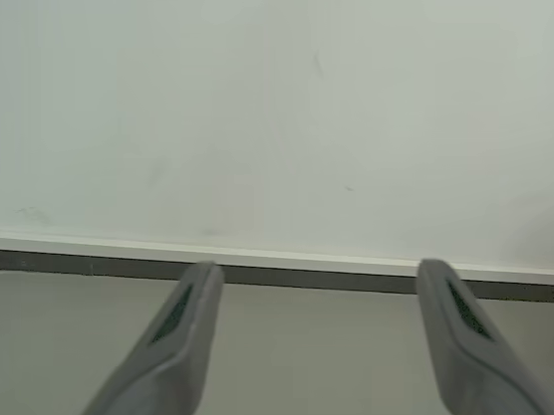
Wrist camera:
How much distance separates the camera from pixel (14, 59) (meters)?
0.623 m.
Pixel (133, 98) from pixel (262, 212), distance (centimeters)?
24.2 cm.
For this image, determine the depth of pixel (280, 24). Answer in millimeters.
603 mm.
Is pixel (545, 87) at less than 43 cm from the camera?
No.
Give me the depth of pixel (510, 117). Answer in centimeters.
66.9 cm.
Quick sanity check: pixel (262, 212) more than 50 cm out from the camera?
Yes.
